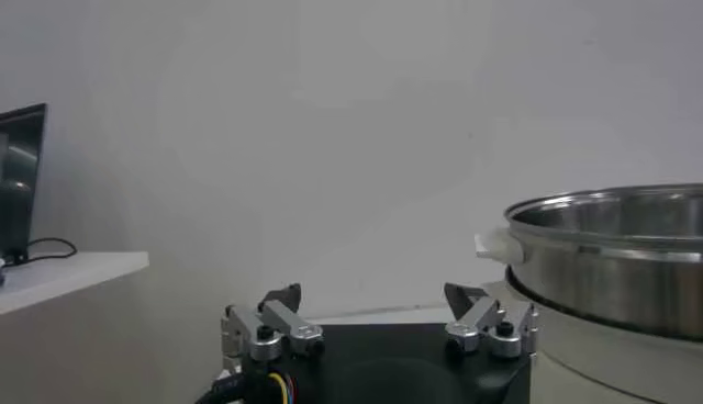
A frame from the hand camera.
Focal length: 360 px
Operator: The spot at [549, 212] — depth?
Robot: 18.2 inches
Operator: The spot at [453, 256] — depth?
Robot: 27.7 inches
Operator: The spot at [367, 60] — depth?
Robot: 26.1 inches
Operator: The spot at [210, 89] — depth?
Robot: 27.2 inches
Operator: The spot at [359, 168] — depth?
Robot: 27.2 inches
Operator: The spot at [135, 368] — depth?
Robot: 30.6 inches
